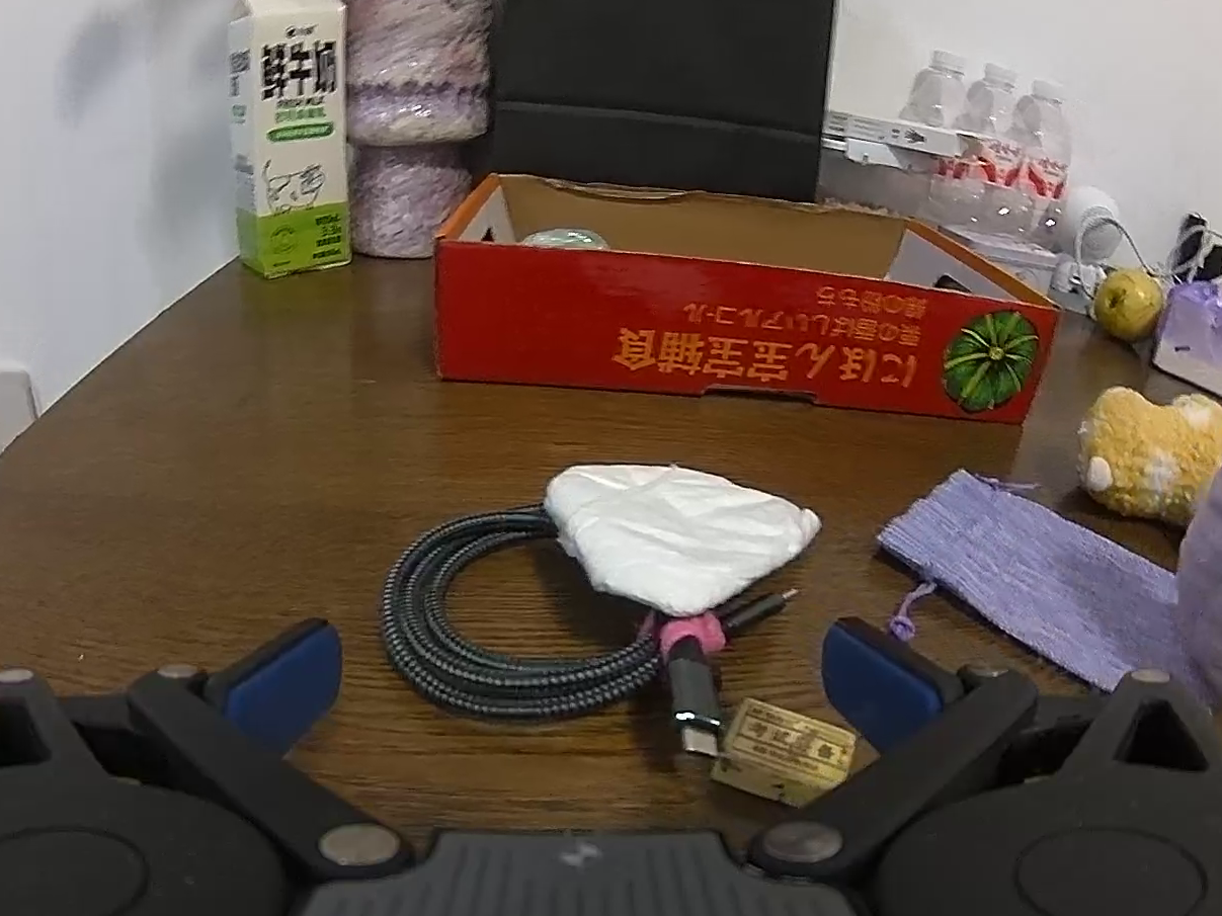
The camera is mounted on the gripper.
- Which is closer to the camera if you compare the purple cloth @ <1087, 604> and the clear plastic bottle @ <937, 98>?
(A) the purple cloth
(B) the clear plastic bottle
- (A) the purple cloth
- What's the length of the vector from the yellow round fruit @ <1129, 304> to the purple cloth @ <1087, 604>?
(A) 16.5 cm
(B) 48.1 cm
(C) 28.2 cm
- (B) 48.1 cm
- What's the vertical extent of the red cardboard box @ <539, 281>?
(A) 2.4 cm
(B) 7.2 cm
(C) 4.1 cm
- (B) 7.2 cm
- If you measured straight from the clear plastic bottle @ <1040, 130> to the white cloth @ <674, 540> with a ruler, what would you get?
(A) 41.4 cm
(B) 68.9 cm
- (B) 68.9 cm
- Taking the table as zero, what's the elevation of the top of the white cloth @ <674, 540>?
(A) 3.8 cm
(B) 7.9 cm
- (A) 3.8 cm
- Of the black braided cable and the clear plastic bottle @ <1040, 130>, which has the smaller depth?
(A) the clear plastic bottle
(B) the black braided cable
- (B) the black braided cable
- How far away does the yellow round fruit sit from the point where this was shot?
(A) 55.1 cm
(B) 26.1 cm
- (A) 55.1 cm
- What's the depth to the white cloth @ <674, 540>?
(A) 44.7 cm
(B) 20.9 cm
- (B) 20.9 cm
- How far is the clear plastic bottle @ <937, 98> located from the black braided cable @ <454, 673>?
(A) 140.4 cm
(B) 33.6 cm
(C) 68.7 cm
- (C) 68.7 cm
